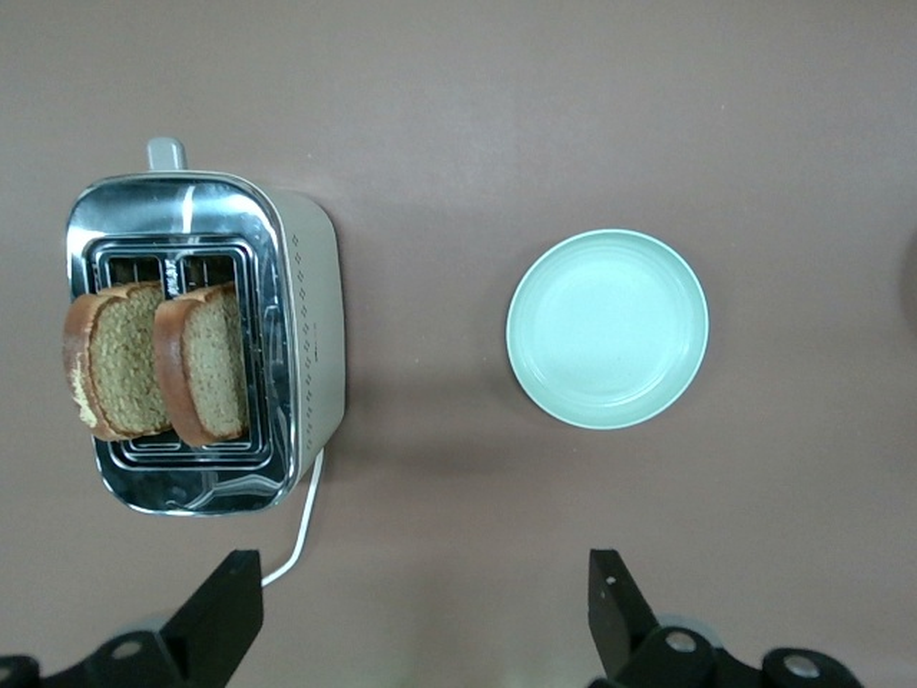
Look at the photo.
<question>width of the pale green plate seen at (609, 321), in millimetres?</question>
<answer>I'd say 200 mm.</answer>
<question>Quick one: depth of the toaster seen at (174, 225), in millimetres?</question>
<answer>Estimated at 372 mm.</answer>
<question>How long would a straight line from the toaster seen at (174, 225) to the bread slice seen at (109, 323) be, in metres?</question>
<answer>Around 0.076 m.</answer>
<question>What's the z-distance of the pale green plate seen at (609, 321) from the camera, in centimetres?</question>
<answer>Around 56.2 cm.</answer>
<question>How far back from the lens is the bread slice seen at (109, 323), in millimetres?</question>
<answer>The bread slice seen at (109, 323) sits about 357 mm away.</answer>
